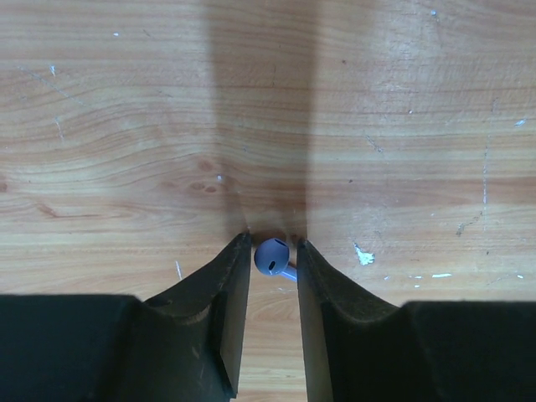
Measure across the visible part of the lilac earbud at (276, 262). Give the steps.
True size ≈ 1.7 cm
Edges: (274, 275), (281, 240)
Size in the image = √((281 − 274)² + (275 − 240)²) = 36 px
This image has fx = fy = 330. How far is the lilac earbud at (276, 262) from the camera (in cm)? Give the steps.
Depth = focal length × true size ÷ size in the image = 330 × 1.7 ÷ 36 = 15.6 cm
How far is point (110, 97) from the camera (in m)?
0.107
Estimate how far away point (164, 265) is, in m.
0.165
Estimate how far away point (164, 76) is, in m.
0.101
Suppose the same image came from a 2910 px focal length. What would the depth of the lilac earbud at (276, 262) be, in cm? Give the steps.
Depth = focal length × true size ÷ size in the image = 2910 × 1.7 ÷ 36 = 137.4 cm
